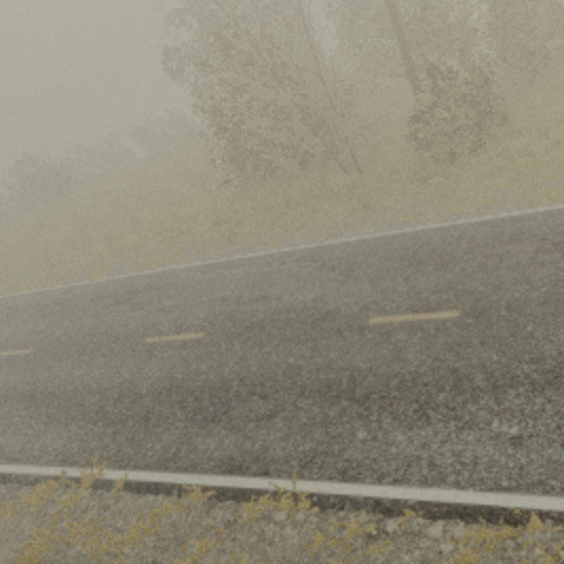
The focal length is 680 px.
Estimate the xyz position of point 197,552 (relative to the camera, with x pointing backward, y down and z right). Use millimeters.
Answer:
(-9625, 3696, -1097)

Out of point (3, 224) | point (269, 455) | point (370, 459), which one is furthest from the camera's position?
point (3, 224)

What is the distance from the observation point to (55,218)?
104 feet

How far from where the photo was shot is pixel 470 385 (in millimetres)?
9543

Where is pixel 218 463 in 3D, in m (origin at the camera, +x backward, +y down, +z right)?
(-10.81, 2.81, -0.92)

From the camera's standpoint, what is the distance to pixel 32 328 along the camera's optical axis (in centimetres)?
1974

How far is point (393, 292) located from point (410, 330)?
1.50m

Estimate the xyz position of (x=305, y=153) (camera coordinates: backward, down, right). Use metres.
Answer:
(-21.15, -4.07, 0.83)

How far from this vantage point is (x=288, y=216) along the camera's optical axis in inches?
775

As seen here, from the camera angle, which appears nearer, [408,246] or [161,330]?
[408,246]

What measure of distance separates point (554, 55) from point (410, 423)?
15347 mm

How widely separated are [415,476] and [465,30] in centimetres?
1746

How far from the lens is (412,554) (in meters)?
7.92

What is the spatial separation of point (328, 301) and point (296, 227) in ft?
17.0

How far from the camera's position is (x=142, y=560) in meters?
9.99

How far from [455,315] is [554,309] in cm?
168

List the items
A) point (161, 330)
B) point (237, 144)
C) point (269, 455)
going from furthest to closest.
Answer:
point (237, 144) → point (161, 330) → point (269, 455)

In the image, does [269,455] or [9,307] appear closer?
[269,455]

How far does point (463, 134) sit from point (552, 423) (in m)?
11.0

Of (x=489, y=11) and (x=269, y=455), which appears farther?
(x=489, y=11)

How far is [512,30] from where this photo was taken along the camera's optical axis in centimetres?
1784

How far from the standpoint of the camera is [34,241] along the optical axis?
29.1 metres
